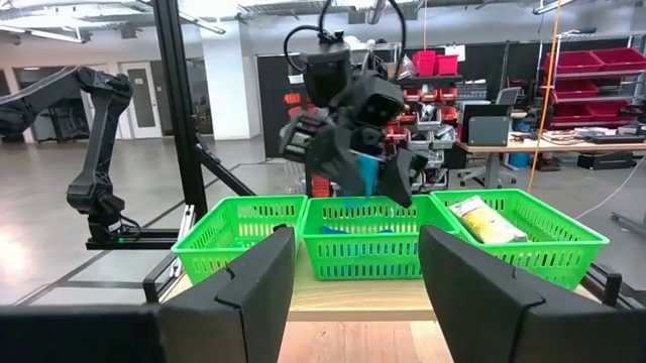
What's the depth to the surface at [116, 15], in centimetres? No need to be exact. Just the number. 441
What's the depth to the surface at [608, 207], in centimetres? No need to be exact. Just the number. 281
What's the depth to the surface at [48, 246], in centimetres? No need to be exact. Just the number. 255
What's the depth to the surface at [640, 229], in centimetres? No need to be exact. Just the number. 236
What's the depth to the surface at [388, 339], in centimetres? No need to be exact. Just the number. 45
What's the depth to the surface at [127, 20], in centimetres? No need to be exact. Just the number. 444
